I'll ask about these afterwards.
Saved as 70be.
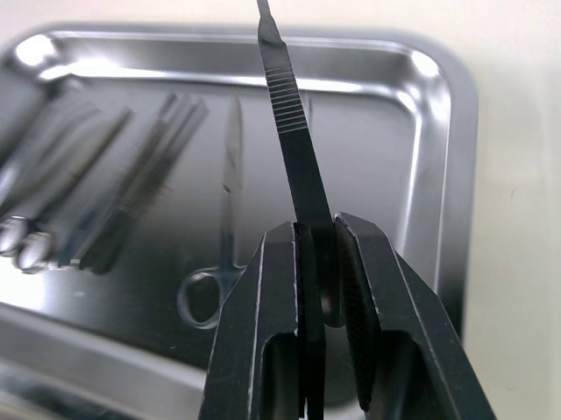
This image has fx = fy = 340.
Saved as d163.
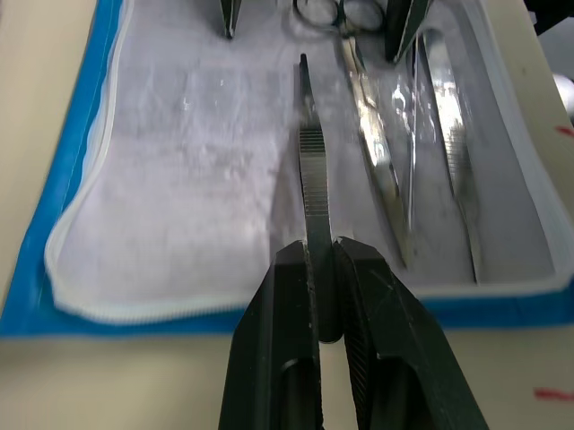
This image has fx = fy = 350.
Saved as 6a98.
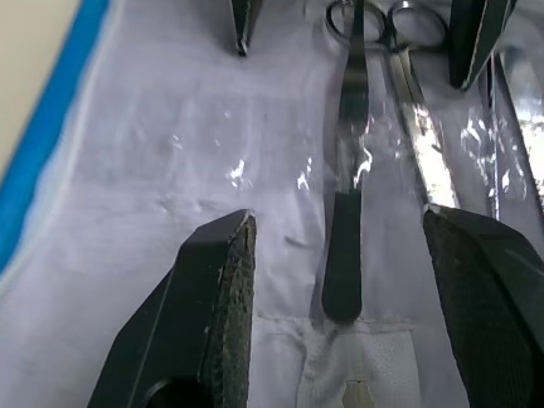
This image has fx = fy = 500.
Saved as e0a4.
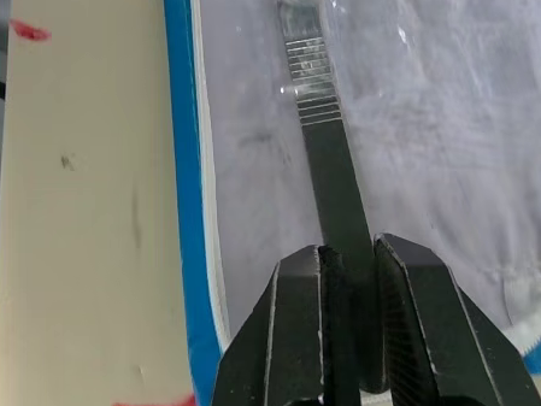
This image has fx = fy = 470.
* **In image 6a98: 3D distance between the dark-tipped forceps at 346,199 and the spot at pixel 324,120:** 28 millimeters
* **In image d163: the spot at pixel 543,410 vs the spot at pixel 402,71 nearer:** the spot at pixel 543,410
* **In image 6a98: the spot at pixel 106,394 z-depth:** 60 millimeters
